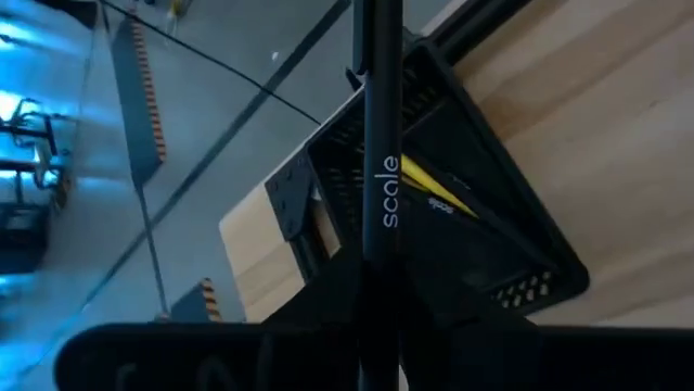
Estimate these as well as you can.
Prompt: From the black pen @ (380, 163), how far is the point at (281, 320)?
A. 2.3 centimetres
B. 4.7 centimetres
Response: B. 4.7 centimetres

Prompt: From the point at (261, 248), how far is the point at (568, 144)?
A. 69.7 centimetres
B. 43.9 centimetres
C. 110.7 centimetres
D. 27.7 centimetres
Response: D. 27.7 centimetres

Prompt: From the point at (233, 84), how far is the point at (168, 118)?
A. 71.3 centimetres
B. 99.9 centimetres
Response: A. 71.3 centimetres

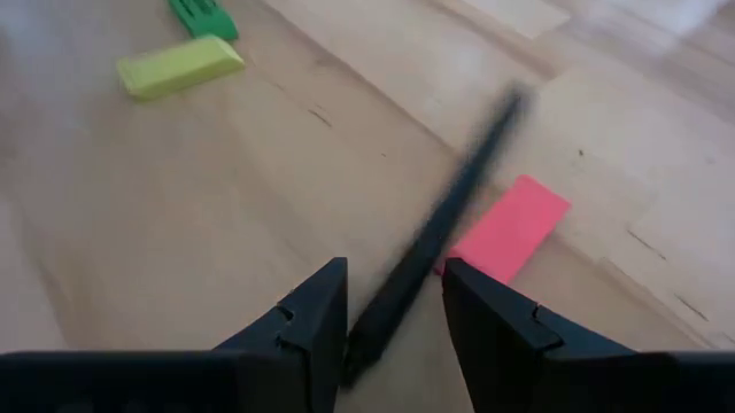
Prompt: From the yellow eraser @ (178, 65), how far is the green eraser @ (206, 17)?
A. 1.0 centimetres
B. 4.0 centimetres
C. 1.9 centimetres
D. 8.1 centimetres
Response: B. 4.0 centimetres

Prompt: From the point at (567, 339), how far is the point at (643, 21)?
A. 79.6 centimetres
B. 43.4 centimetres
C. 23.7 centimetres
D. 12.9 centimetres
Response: C. 23.7 centimetres

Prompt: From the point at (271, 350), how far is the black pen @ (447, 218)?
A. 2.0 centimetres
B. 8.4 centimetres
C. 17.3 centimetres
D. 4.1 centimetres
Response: B. 8.4 centimetres

